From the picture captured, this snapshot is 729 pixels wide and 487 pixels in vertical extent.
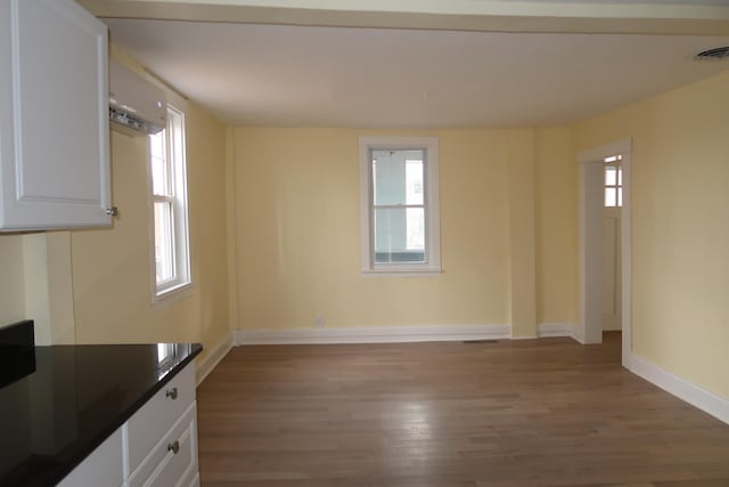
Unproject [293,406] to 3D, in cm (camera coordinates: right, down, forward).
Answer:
(-55, 126, 344)

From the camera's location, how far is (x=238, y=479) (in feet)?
8.15

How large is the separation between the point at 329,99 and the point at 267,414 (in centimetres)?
259

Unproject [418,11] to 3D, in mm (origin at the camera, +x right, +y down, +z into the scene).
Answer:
(246, -1052, 2031)

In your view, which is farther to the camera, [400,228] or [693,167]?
[400,228]

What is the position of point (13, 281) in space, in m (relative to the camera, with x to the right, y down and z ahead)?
(-1.45, 0.16, 1.85)

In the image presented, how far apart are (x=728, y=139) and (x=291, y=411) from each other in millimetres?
3666

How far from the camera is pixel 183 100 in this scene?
367cm

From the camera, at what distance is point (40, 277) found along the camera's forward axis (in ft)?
6.32

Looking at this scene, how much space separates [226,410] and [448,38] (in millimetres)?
2991

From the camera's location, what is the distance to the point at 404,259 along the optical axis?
532 cm

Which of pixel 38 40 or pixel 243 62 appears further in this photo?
pixel 243 62

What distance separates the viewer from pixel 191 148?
152 inches

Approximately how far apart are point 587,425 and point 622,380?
3.67ft

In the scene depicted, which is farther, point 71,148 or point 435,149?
point 435,149

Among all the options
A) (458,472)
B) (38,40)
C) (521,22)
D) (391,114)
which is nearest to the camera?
(38,40)

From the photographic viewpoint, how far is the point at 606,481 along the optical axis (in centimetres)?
244

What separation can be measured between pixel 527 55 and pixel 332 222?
2.88 metres

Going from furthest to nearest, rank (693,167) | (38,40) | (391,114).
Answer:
(391,114), (693,167), (38,40)

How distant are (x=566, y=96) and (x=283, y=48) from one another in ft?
8.26

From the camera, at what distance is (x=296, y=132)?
5.07 meters

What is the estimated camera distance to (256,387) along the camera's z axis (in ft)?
12.6

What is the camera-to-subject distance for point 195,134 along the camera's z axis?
3967mm
